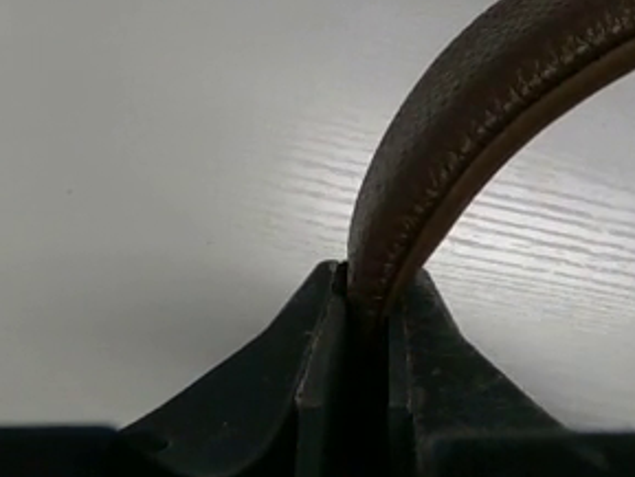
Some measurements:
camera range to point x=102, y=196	11 in
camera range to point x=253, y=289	11 in
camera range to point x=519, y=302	11 in
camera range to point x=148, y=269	11 in
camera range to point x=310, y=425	3 in
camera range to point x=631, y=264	12 in
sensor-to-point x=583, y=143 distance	12 in
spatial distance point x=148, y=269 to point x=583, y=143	6 in
